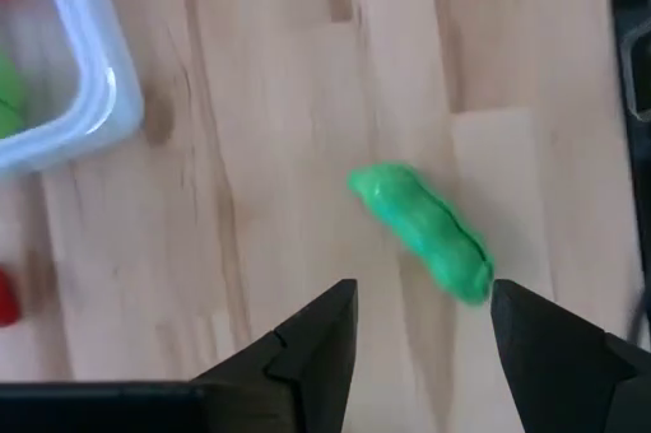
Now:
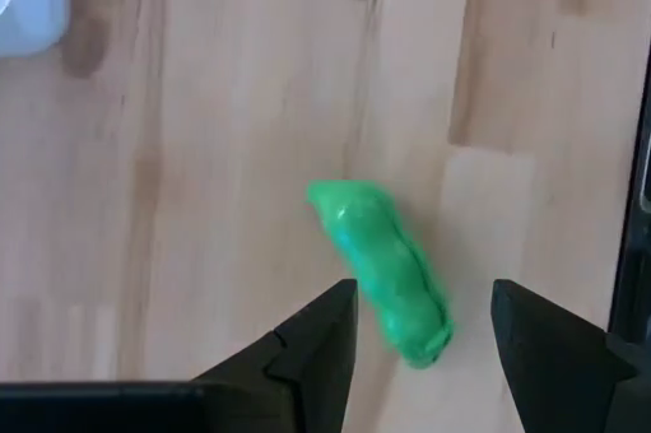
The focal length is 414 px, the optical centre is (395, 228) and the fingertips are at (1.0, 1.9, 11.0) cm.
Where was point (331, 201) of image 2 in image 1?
[367, 184]
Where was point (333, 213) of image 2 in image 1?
[370, 193]
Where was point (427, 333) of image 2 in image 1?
[470, 271]
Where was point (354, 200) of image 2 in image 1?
[385, 179]
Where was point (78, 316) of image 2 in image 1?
[200, 323]
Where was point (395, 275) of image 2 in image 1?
[434, 230]
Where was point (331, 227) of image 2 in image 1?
[372, 204]
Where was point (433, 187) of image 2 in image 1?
[448, 152]
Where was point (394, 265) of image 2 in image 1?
[431, 223]
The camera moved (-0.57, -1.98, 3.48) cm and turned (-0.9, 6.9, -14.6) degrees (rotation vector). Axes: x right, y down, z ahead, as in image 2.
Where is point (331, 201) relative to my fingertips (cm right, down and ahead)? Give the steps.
In image 1: (367, 184)
Lens distortion: small
With the camera's turn undone = (367, 184) rotated by (0.9, -6.9, 14.6) degrees = (330, 165)
Shift in y = 165 - 201 = -36 px
Pixels from centre = 165 - 228 = -63 px
Depth = (focal length × move down - pixels from centre × move ahead) / shift = (414 × (-1.98) - (-63) × 3.48) / (-36) = (-819.72 - (-219.24)) / (-36) = -600.48 / (-36) = 16.7 cm
Right of the camera = (x - centre x) × depth / focal length = (331 - 395) × 16.7 / 414 = -2.6 cm
Down from the camera = (y - centre y) × depth / focal length = (201 - 228) × 16.7 / 414 = -1.1 cm
From the fingertips = (right, down, depth) - fingertips = (-2.6, -1.1, 16.7) - (1.0, 1.9, 11.0) = (-3.6, -3.0, 5.7) cm
Would closing now pinch that exact spot? no
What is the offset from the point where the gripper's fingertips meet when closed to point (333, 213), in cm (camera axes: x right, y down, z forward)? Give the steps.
In image 1: (370, 193)
Lens distortion: small
With the camera's turn undone = (370, 193) rotated by (0.9, -6.9, 14.6) degrees = (331, 174)
Shift in y = 174 - 213 = -39 px
Pixels from centre = 174 - 228 = -54 px
Depth = (focal length × move down - pixels from centre × move ahead) / shift = (414 × (-1.98) - (-54) × 3.48) / (-39) = (-819.72 - (-187.92)) / (-39) = -631.8 / (-39) = 16.2 cm
Right of the camera = (x - centre x) × depth / focal length = (333 - 395) × 16.2 / 414 = -2.4 cm
Down from the camera = (y - centre y) × depth / focal length = (213 - 228) × 16.2 / 414 = -0.6 cm
From the fingertips = (right, down, depth) - fingertips = (-2.4, -0.6, 16.2) - (1.0, 1.9, 11.0) = (-3.4, -2.5, 5.2) cm
Would closing now pinch that exact spot? no
